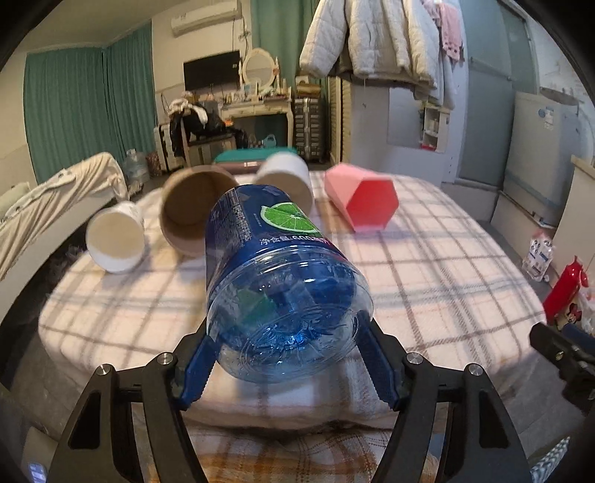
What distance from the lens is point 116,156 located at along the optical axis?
2575 millimetres

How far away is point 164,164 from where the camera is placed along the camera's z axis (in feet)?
7.872

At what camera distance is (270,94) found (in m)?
1.908

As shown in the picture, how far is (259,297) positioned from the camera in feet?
0.267

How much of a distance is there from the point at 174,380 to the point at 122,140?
397.8cm

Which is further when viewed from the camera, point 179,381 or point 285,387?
point 285,387

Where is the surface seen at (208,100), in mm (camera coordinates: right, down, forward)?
(-954, -1839, 2154)

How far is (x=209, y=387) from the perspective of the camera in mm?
116

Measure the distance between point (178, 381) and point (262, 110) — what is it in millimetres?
2409

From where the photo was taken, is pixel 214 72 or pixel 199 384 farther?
pixel 214 72

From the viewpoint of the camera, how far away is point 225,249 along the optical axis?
0.105 meters

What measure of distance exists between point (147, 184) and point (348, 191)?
9.233 feet

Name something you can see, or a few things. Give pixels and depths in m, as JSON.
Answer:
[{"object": "plaid-covered table", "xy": [439, 260], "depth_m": 0.197}, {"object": "blue plastic bottle-cup", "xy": [275, 275], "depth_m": 0.082}, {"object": "small white cup", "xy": [115, 238], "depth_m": 0.196}, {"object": "pink hexagonal cup", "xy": [363, 203], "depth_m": 0.223}, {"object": "brown paper cup", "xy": [193, 212], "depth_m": 0.262}]

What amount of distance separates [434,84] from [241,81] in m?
2.179

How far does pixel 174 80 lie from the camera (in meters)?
2.018

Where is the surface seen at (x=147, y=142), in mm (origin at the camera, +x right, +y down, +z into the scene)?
(-2052, -1630, 2564)

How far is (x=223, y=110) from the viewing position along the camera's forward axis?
1.981m

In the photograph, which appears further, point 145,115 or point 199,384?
point 145,115
